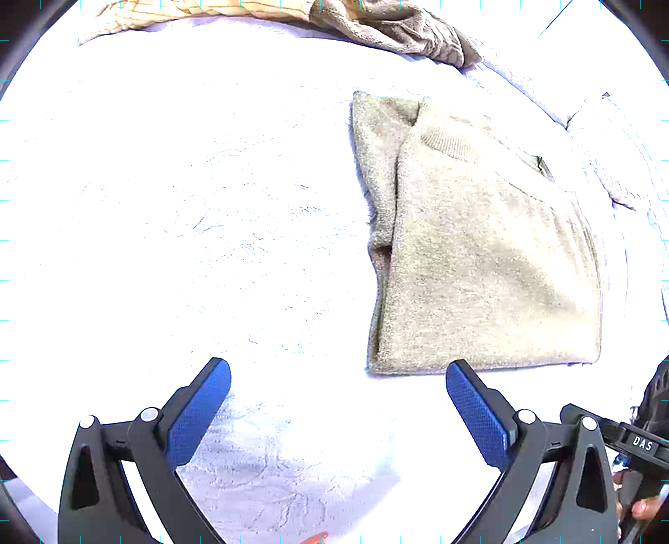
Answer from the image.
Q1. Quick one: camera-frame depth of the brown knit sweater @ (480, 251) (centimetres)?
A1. 19.2 centimetres

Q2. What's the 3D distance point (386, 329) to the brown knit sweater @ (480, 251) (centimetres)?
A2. 11.2 centimetres

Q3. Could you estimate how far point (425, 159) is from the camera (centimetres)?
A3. 20.5 centimetres

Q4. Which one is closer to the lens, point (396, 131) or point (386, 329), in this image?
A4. point (386, 329)

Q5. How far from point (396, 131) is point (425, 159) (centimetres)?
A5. 3.9 centimetres

